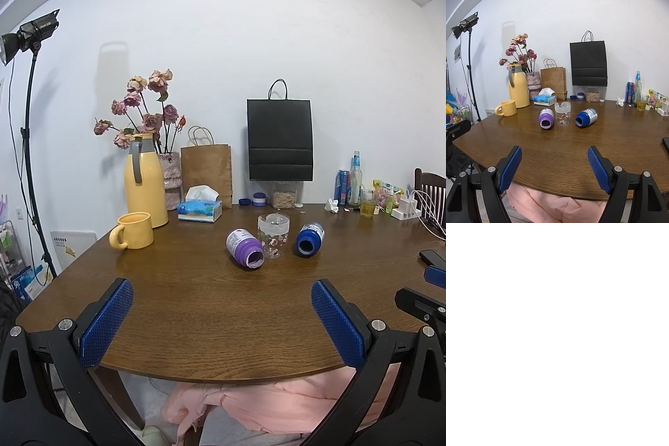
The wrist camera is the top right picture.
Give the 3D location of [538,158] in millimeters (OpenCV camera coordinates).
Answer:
(-54, 132, 284)

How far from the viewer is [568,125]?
0.465m

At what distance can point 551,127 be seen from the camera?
458 millimetres

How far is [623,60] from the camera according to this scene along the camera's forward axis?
68.4 centimetres

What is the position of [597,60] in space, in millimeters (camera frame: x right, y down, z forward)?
(265, -343, 640)

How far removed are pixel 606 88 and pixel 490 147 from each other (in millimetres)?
862

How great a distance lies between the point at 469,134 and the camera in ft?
1.337

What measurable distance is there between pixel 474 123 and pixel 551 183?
1995mm

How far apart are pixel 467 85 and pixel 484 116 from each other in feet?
2.195

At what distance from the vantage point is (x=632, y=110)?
1.958 ft

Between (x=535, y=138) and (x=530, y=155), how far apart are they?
0.304ft

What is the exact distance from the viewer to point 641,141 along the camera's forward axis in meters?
0.306

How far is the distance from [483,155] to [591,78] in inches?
28.96

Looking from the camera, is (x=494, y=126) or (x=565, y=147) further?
(x=494, y=126)

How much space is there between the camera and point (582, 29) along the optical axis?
0.686 meters

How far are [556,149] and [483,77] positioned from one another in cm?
137.9

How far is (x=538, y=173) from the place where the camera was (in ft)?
0.766

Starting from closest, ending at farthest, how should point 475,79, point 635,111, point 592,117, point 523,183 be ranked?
point 523,183 < point 592,117 < point 635,111 < point 475,79

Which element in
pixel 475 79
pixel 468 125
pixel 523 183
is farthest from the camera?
pixel 475 79

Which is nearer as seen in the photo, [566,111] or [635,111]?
[566,111]

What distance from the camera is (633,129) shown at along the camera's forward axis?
390 mm

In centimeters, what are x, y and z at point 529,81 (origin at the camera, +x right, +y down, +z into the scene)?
(-22.2, -24.4, 85.1)
